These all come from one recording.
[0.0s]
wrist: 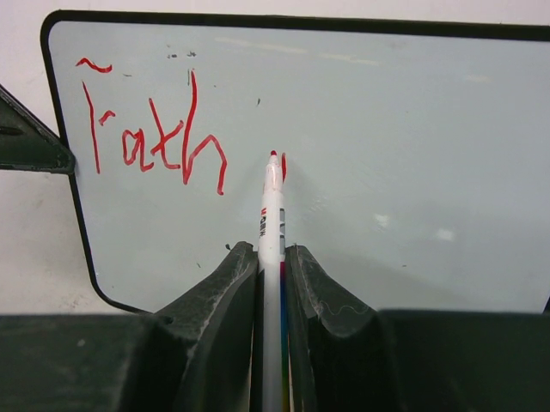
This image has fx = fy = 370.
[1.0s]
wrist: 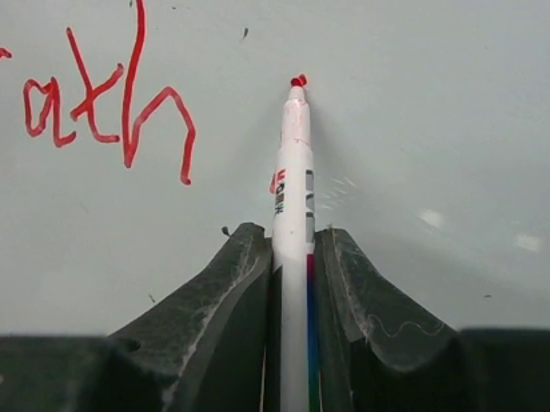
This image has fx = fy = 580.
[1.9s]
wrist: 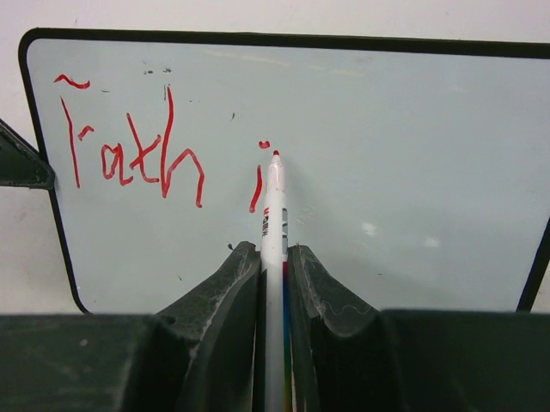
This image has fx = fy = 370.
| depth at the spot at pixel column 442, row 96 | 16.2 centimeters. |
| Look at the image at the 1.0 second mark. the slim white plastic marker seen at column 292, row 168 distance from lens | 14.8 centimeters. |
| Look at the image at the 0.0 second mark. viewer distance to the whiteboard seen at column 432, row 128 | 17.0 centimeters. |
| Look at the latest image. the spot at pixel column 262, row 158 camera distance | 20.2 centimeters. |
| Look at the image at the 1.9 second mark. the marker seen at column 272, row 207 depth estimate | 14.8 centimeters. |
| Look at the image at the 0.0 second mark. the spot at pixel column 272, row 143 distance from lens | 20.0 centimeters. |
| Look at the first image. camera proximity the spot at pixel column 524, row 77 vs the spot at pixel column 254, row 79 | The spot at pixel column 524, row 77. |
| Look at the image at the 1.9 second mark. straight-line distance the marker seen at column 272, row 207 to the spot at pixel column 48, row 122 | 17.8 centimeters. |
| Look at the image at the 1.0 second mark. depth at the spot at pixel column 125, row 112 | 21.1 centimeters. |
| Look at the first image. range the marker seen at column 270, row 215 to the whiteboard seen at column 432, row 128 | 8.7 centimeters. |
